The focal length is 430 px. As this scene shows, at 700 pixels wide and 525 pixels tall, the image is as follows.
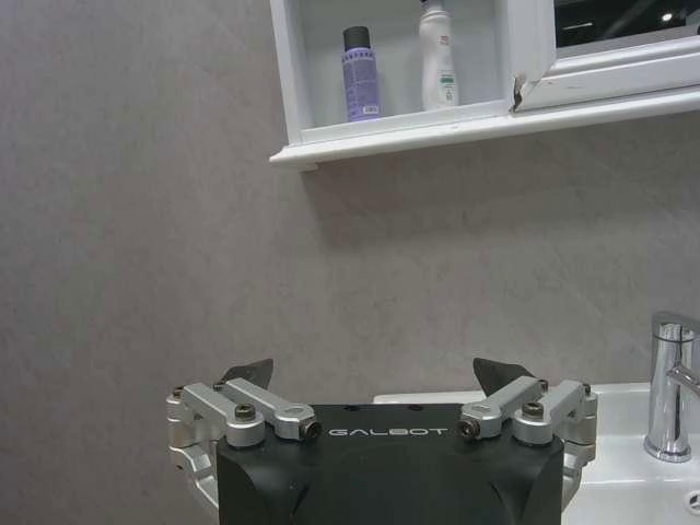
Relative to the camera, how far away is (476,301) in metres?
0.631

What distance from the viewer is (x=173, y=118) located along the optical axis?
0.644m

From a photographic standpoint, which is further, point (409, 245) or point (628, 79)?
point (409, 245)

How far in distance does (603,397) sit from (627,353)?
73 mm

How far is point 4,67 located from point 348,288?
0.643 metres

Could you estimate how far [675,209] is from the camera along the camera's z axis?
0.564m

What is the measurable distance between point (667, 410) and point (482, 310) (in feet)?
0.863

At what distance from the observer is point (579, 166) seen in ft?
1.869

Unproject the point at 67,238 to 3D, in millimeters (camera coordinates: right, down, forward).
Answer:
(-481, -49, 718)

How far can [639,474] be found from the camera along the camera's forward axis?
0.537m

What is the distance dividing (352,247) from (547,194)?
0.280 meters

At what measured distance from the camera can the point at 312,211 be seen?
638 mm

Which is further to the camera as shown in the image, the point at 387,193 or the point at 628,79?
the point at 387,193

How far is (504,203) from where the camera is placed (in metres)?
0.594

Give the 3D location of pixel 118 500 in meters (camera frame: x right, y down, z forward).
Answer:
(-0.453, 0.451, 0.823)

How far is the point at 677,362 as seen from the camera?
0.528 metres
